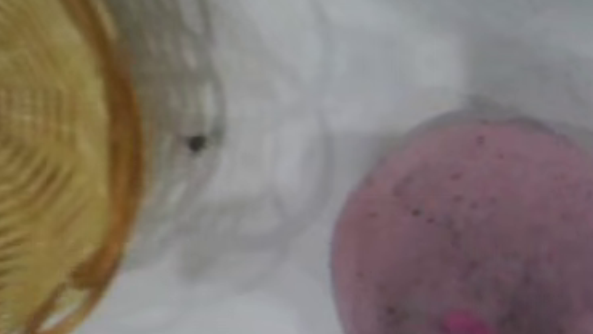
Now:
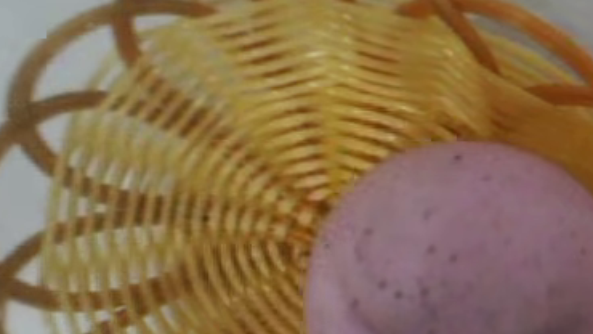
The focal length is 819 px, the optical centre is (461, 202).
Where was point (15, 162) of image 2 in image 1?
out of view
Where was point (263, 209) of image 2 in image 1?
out of view
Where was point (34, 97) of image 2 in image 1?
out of view
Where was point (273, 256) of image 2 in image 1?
out of view
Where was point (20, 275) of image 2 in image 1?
out of view
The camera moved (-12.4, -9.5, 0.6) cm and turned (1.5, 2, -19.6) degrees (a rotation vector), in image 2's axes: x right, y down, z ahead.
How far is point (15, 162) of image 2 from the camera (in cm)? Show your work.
Match in image 1: out of view, so can't triangulate
Depth ≈ 18.3 cm
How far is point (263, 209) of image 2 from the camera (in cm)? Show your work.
Match in image 1: out of view, so can't triangulate
Depth ≈ 16.7 cm
